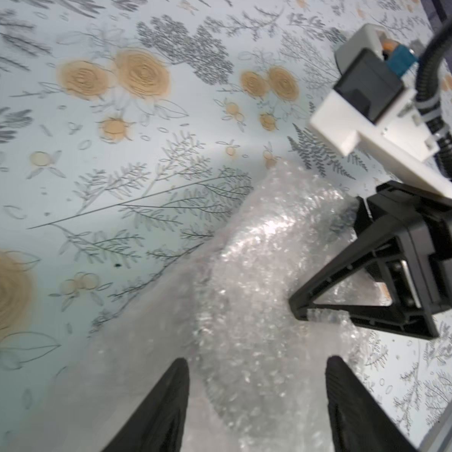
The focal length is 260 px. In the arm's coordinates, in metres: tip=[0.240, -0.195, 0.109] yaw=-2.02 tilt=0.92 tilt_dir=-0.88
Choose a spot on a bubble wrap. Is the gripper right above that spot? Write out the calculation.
Bubble wrap: pixel (213, 316)
Spot straight below the gripper: (189, 346)
Offset right in the image ≈ -0.002 m
Offset up in the image ≈ 0.017 m
Image right, in the arm's axes = (cos(yaw), sin(yaw)) = (cos(-2.02), sin(-2.02)) = (-0.434, -0.901)
Image up, in the arm's axes = (-sin(yaw), cos(yaw)) = (0.901, -0.434)
Move = offset right · image right + offset up · image up = -0.002 · (-0.434, -0.901) + 0.017 · (0.901, -0.434) = (0.016, -0.006) m
New position = tip + move = (0.240, -0.195) + (0.016, -0.006) = (0.256, -0.201) m
Length of the move = √(0.016² + (-0.006)²) = 0.017 m
Lined up (within 0.02 m)? 0.017 < 0.02, so yes
